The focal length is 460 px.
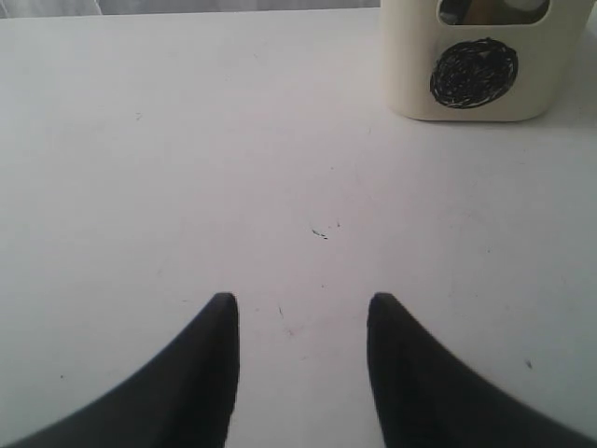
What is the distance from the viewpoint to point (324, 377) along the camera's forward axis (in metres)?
0.244

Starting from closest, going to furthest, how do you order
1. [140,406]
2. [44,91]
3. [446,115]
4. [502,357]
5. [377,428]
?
[140,406], [377,428], [502,357], [446,115], [44,91]

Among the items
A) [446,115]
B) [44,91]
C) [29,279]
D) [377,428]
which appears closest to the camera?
[377,428]

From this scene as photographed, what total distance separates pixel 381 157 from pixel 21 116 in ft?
1.219

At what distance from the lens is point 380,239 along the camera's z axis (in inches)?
12.40

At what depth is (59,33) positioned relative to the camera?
0.658 metres

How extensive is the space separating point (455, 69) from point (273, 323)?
24.9cm

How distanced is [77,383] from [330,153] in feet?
0.818

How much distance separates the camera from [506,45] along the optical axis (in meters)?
0.354

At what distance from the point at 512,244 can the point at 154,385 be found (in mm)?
283

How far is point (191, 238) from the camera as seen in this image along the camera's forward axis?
327mm

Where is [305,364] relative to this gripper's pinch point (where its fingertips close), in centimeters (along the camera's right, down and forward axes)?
(0.3, 5.6, 13.0)

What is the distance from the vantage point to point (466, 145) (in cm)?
39.2

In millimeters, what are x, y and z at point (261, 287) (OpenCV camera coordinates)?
(-22, 53, 291)

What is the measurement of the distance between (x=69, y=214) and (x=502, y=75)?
358 mm

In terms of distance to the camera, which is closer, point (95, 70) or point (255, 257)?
point (255, 257)

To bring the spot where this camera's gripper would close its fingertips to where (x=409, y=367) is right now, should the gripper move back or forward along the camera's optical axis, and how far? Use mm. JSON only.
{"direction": "back", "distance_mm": 37}

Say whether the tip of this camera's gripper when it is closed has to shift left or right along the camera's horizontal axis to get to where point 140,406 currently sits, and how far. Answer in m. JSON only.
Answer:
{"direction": "left", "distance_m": 0.025}

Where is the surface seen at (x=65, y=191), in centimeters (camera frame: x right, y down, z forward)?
(-18.8, -0.9, 37.7)

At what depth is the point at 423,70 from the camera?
0.378 metres

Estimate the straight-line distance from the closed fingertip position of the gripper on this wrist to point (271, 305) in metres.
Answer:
0.164

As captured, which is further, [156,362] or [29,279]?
[29,279]

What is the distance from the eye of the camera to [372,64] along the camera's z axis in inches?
20.36

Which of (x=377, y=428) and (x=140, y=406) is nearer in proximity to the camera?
(x=140, y=406)

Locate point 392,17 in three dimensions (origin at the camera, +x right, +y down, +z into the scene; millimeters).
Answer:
(75, -147, 365)

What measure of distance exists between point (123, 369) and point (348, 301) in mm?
132

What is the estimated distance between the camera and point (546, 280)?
28.2 centimetres
